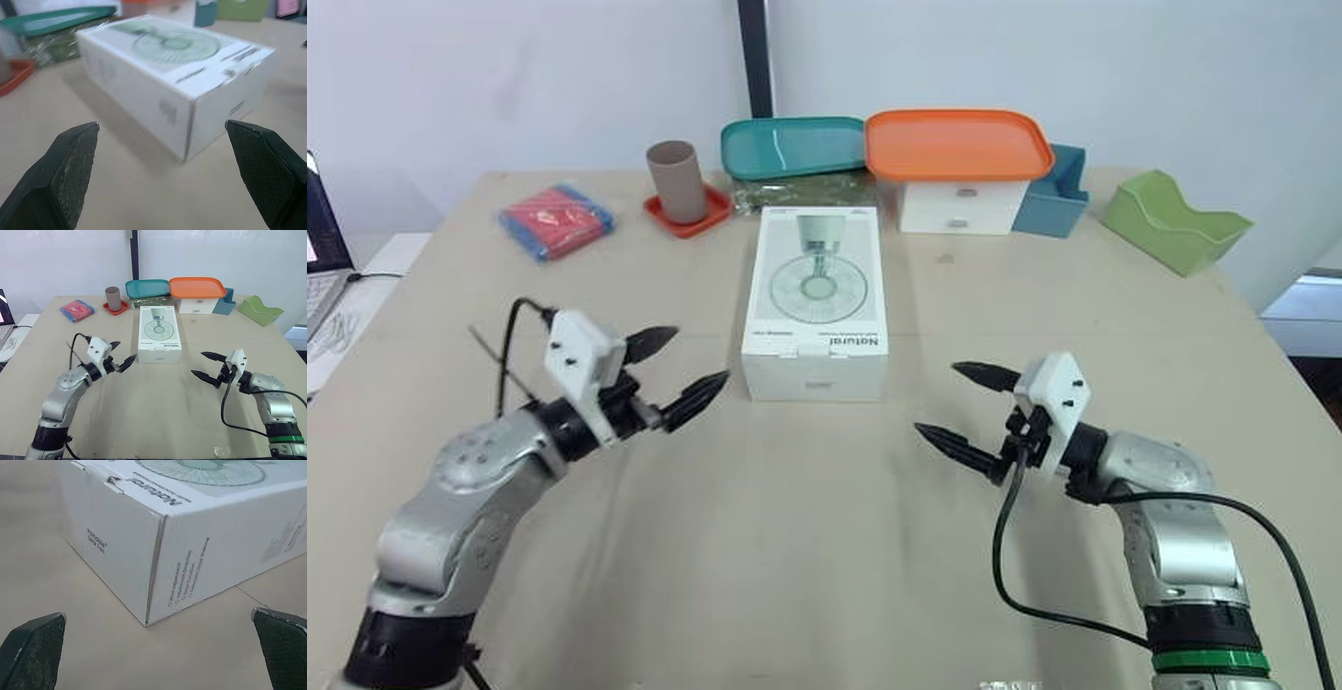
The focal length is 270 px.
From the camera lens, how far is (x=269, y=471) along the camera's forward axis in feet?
0.800

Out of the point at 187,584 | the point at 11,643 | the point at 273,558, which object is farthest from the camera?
the point at 273,558

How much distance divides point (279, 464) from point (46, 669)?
27.8 centimetres

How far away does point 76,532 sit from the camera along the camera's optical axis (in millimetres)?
243

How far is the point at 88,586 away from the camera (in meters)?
0.219

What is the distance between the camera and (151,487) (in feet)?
0.579

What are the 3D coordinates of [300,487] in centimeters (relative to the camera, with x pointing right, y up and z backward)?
(11.7, 7.0, -22.6)

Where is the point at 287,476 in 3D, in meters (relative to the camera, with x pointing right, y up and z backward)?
(0.113, 0.083, -0.238)

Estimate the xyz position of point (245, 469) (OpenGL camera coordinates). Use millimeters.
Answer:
(77, 90, -239)

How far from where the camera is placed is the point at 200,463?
0.237 m

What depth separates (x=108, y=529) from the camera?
196mm

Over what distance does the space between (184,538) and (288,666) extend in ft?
0.337

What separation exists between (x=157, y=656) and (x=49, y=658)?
0.347 feet

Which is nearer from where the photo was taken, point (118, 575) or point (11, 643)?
point (11, 643)

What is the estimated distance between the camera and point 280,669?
8.2 cm

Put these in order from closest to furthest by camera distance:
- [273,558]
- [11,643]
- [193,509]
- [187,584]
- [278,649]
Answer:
[11,643] < [278,649] < [193,509] < [187,584] < [273,558]

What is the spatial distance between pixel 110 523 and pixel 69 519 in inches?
2.88

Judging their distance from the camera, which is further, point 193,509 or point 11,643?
point 193,509

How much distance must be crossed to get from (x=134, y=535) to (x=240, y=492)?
3.18 inches

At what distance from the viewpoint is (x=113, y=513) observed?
0.185m

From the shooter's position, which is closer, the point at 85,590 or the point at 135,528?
the point at 135,528

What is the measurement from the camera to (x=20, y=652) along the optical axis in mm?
62

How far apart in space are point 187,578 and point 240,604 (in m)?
0.064
